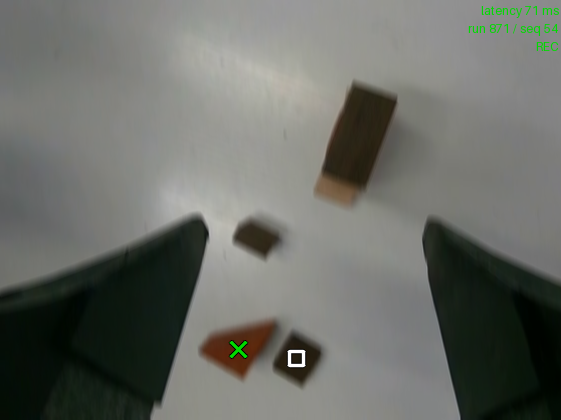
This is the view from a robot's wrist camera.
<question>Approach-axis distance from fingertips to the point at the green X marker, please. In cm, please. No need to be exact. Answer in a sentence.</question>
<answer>In the gripper's forward direction, the gap from the tips to the point at the green X marker measures 1 centimetre.</answer>
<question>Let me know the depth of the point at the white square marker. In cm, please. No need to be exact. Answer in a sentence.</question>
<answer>The point at the white square marker is at a depth of 32 centimetres.</answer>
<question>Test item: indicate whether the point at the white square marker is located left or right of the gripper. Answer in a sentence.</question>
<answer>Compared with the jaws, the point at the white square marker is off to the left.</answer>
